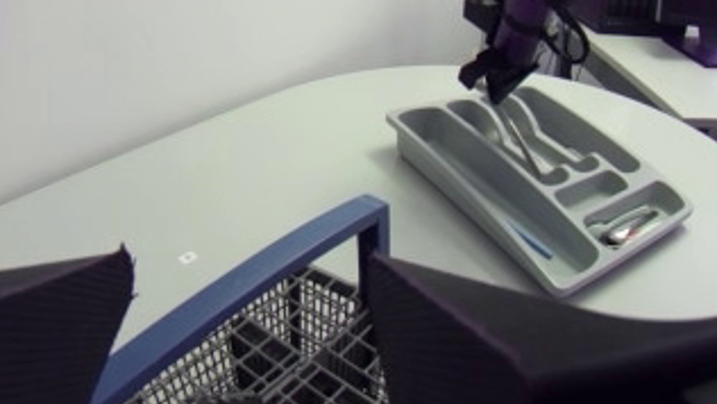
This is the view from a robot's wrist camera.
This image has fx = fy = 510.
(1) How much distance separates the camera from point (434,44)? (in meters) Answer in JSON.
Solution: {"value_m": 1.258}
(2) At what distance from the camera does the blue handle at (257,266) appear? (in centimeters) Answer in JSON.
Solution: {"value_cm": 22.4}
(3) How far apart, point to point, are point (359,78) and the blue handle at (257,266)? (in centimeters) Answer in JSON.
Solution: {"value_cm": 77.0}
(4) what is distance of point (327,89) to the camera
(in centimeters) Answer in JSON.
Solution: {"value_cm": 90.5}
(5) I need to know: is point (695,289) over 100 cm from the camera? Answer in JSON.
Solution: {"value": false}
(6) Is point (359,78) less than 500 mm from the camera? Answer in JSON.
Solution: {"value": false}
